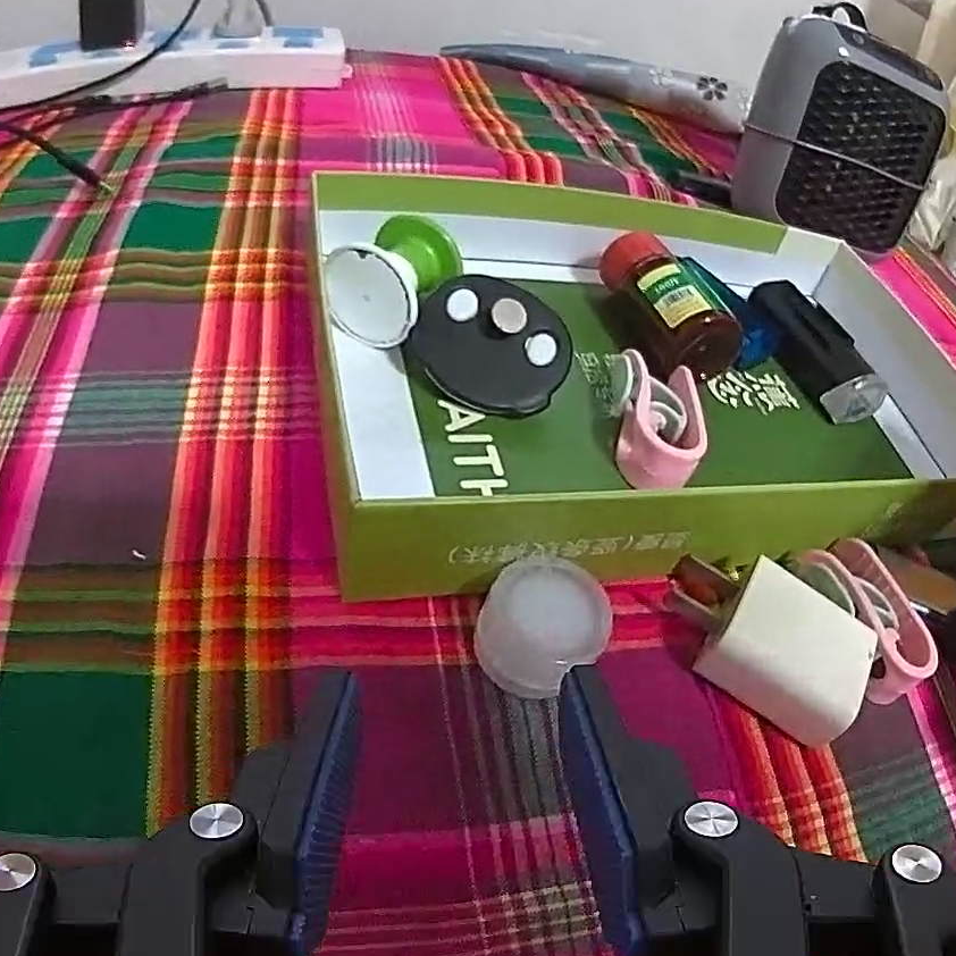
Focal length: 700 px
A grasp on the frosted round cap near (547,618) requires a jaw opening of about 2.7 cm.
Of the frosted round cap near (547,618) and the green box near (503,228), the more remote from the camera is the green box.
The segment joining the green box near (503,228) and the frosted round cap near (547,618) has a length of 16.2 cm.
